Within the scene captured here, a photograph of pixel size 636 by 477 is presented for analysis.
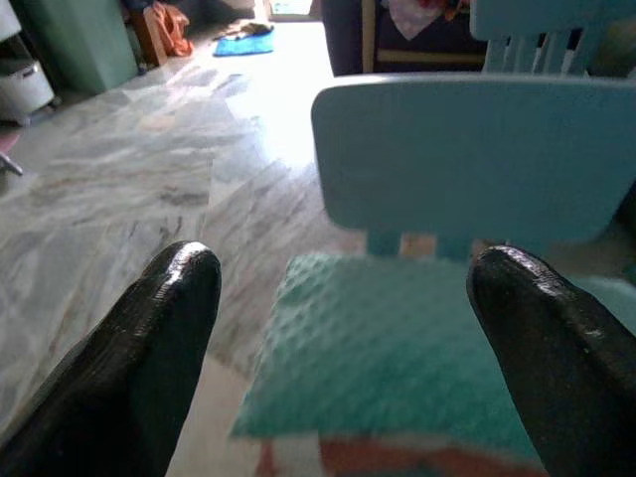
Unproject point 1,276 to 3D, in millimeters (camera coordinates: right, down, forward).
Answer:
(-966, 119, 1213)

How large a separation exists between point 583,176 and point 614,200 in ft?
0.171

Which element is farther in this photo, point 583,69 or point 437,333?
point 583,69

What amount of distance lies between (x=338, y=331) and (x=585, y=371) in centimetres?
38.1

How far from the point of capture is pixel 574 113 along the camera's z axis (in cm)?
43.7

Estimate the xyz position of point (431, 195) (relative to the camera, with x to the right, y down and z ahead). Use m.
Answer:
(0.137, -0.053, 0.511)

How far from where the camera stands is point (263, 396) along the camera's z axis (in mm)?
423

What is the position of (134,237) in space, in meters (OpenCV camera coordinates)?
(-0.607, -0.001, 1.306)

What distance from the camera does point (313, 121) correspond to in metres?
0.479

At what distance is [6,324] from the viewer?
3.555ft

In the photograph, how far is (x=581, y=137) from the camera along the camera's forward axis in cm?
44.9

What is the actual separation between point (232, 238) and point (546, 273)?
4.042ft

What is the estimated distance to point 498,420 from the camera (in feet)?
1.229

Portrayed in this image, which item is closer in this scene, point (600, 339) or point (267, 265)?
point (600, 339)

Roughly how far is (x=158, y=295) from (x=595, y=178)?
21.03 inches

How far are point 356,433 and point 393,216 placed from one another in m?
0.266

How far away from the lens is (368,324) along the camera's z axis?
17.02 inches

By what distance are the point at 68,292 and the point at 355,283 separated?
1022 millimetres

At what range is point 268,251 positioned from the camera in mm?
1220

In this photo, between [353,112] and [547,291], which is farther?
[353,112]

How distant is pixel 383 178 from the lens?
506mm

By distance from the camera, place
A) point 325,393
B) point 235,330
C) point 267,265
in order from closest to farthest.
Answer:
point 325,393 < point 235,330 < point 267,265

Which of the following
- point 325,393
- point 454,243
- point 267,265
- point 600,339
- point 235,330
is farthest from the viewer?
point 267,265
